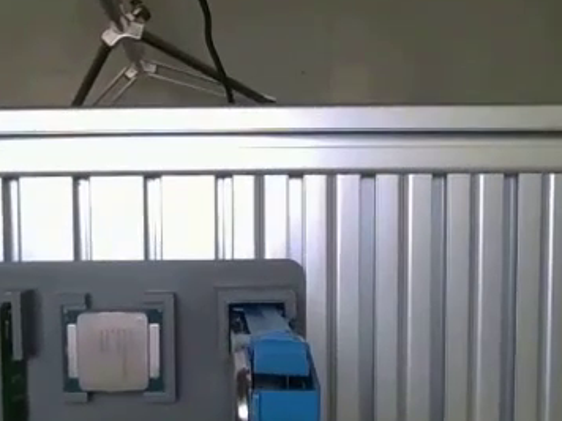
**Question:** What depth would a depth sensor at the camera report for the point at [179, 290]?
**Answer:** Roughly 13.1 inches

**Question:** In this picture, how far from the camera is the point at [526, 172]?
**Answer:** Roughly 14.6 inches

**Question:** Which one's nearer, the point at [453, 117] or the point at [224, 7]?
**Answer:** The point at [453, 117]

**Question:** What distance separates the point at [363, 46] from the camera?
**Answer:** Roughly 47.5 inches

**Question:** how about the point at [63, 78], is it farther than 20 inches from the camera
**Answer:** Yes

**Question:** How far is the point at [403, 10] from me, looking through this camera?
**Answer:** Roughly 48.2 inches

